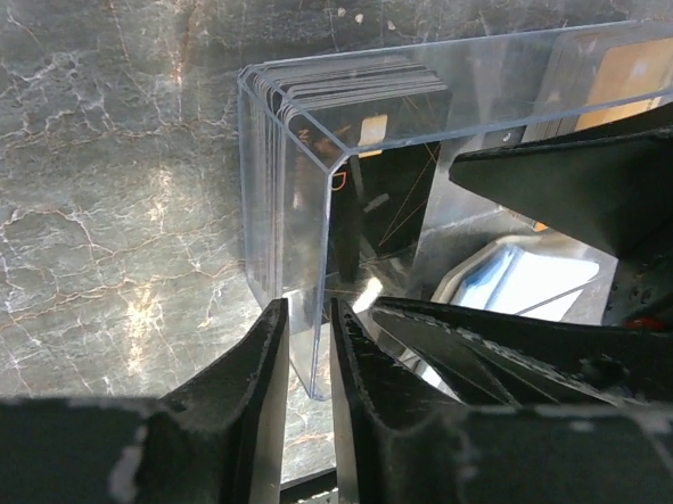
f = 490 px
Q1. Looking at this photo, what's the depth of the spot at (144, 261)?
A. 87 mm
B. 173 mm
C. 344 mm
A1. B

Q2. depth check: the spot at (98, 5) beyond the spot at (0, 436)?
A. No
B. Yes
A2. B

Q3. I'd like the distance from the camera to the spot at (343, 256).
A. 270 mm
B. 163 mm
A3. B

